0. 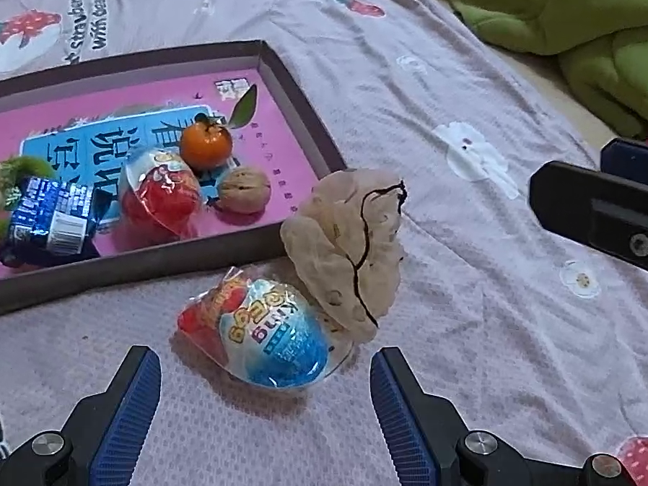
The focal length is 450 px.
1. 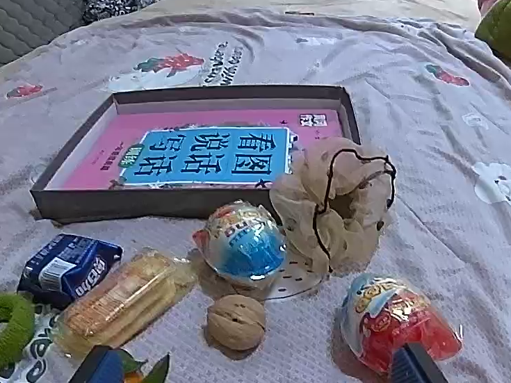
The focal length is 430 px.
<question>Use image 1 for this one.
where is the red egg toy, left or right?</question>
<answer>right</answer>
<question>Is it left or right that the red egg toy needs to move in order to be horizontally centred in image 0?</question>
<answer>right</answer>
